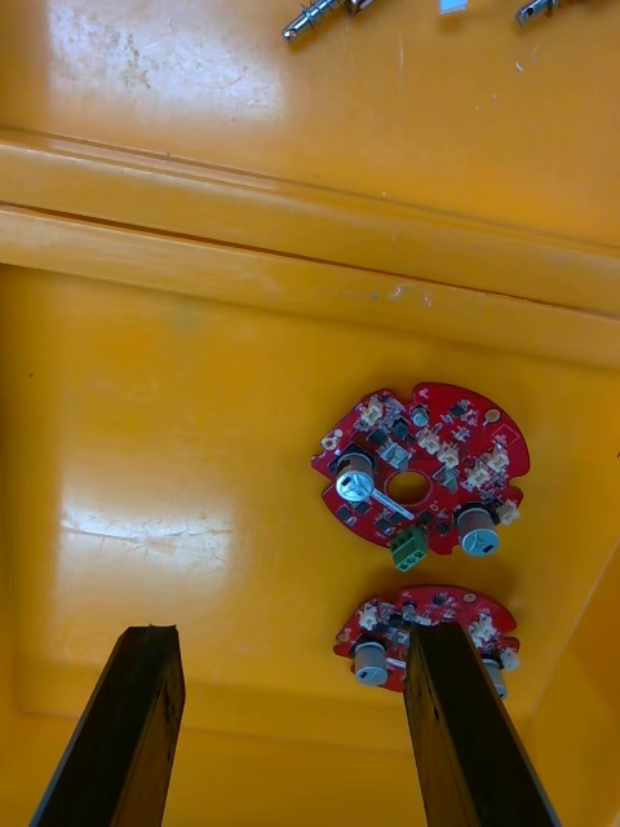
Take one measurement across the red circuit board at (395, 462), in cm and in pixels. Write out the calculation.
True span ≈ 8.5 cm
Opposite edges: (320, 453), (512, 477)
Span in the image = √((512 - 320)² + (477 - 453)²) = 193 px
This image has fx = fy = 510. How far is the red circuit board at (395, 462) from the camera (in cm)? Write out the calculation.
Distance from the camera = focal length × true span / span in the image = 510 × 8.5 / 193 = 22.5 cm
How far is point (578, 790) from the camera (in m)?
0.256
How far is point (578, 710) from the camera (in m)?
0.264
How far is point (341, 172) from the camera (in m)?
0.190
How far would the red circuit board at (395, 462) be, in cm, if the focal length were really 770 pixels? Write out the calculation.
Distance from the camera = focal length × true span / span in the image = 770 × 8.5 / 193 = 33.9 cm
